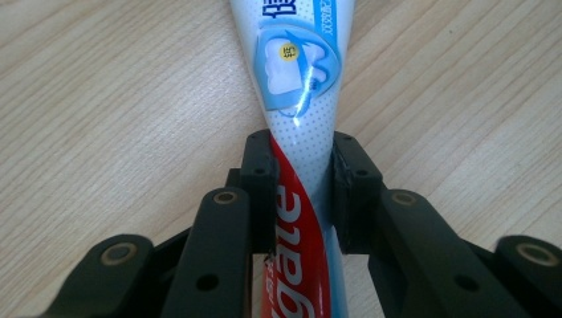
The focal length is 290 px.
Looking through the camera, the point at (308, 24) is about 0.084 m away.
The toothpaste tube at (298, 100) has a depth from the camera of 0.086 m.
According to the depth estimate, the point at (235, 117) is 0.126 m from the camera.
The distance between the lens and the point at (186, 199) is 0.127 m.
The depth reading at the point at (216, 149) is 0.126 m.
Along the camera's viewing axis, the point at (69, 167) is 0.122 m out.
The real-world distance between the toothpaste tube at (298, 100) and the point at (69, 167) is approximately 0.104 m.
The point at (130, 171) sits 0.124 m from the camera.
